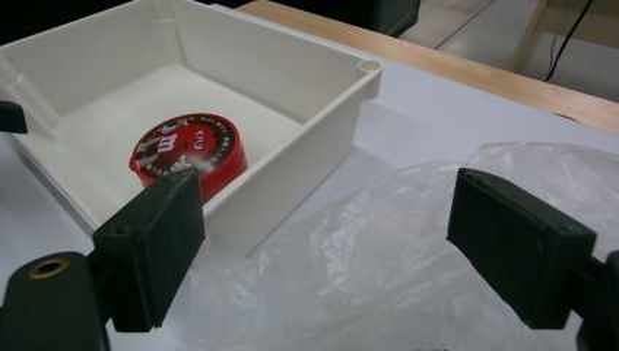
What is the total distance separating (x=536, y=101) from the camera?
0.37m

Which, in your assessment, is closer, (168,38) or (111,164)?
(111,164)

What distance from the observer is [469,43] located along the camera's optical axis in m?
1.86

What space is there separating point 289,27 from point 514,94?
0.35m

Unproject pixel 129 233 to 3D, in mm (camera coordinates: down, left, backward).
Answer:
(11, 35, -62)

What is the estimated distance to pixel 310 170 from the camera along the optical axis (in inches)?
9.09

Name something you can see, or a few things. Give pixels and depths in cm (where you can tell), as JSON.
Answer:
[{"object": "bag", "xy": [408, 247]}, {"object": "bin", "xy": [292, 50], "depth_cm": 28.3}, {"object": "can", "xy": [190, 154], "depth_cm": 18.2}]

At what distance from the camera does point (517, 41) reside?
6.019 ft

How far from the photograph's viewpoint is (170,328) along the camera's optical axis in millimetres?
190

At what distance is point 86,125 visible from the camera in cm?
32.9

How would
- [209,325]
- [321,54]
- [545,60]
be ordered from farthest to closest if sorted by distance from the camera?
[545,60]
[321,54]
[209,325]

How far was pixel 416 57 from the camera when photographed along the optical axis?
44.3cm

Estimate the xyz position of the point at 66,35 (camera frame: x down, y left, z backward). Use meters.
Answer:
(-0.136, 0.237, -0.308)

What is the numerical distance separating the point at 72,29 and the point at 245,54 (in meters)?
0.17

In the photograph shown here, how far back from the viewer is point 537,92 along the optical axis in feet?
1.24

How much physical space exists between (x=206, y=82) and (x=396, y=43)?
28.5 centimetres

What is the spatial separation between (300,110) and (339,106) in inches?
4.42

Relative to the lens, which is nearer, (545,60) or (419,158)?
(419,158)
